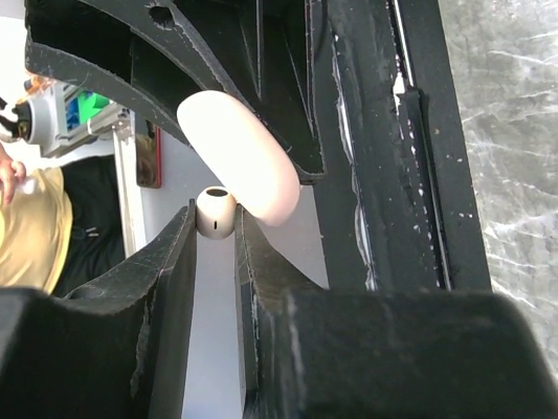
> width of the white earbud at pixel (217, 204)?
0.013m
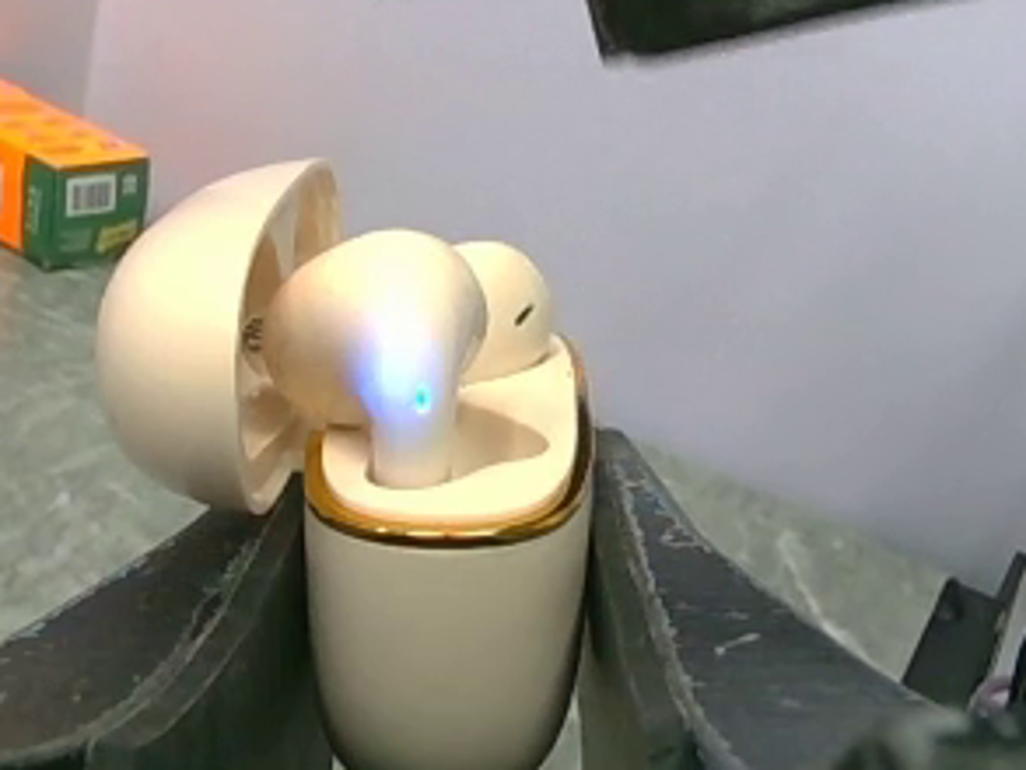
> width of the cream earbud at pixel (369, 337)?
0.016m
